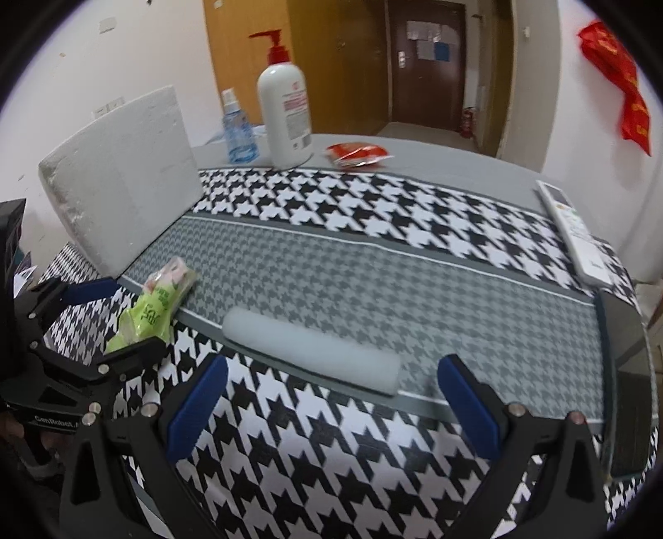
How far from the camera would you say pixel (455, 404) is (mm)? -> 87 millimetres
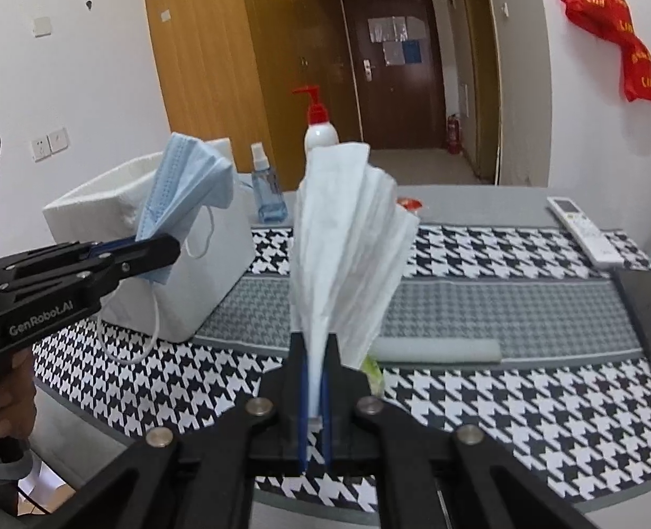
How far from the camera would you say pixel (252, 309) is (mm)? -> 333 millimetres
